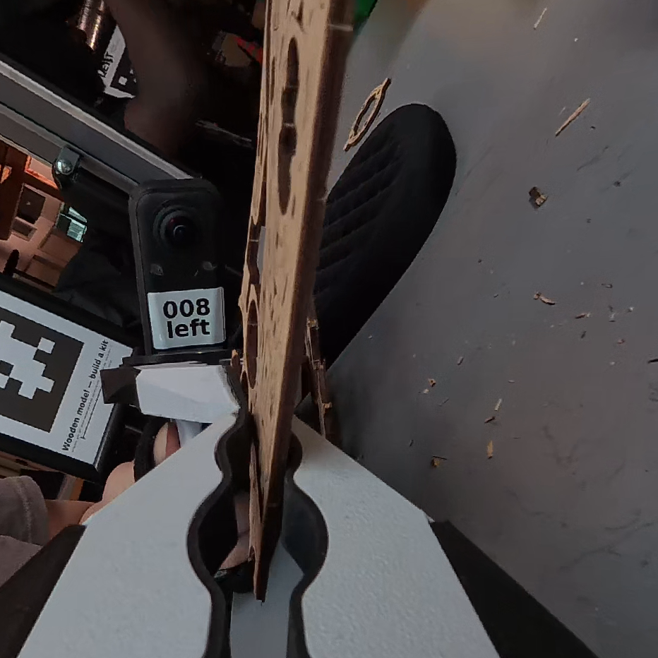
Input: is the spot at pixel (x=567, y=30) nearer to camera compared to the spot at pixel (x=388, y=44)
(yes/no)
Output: yes
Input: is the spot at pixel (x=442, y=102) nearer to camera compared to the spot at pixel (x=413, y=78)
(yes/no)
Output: yes
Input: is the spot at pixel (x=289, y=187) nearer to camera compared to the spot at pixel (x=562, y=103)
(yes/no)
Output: yes
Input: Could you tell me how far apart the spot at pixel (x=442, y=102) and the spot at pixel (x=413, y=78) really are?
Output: 7.6 centimeters
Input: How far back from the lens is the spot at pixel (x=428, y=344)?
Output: 22.9 centimeters
